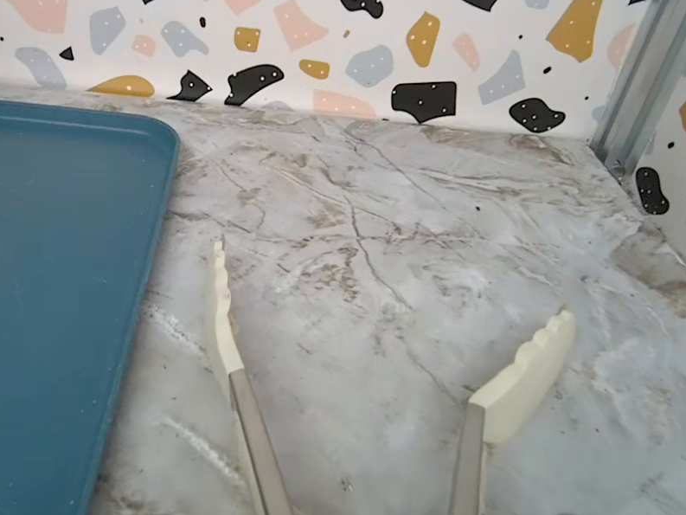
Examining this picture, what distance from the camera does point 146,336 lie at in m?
0.26

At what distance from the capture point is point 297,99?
0.50 meters

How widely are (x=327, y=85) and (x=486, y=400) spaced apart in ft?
1.07

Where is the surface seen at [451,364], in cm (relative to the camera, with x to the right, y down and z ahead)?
(4.8, 4.6, 28.7)

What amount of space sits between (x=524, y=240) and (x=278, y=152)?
0.555 feet

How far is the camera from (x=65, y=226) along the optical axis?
297 millimetres

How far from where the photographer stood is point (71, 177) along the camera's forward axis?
1.092ft

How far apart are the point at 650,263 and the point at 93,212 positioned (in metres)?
0.33

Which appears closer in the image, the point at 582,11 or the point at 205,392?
the point at 205,392

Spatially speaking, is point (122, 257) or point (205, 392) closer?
point (205, 392)

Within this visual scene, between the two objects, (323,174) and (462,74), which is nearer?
(323,174)

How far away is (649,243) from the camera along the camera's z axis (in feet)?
1.31

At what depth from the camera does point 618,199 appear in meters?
0.44

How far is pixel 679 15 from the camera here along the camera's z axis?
47.0 cm

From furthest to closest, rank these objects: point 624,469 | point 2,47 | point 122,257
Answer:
point 2,47
point 122,257
point 624,469

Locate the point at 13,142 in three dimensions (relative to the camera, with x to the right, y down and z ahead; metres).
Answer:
(-0.216, -0.070, 0.348)

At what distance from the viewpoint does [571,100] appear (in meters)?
0.53

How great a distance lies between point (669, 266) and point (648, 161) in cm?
17.2

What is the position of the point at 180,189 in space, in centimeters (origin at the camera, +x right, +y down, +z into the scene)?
(-10.4, -4.0, 35.3)

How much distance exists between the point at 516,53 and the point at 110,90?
34.4 centimetres

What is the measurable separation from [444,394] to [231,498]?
106mm

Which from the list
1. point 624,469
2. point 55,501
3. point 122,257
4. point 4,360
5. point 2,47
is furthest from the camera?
point 2,47

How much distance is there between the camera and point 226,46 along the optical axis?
46.6cm
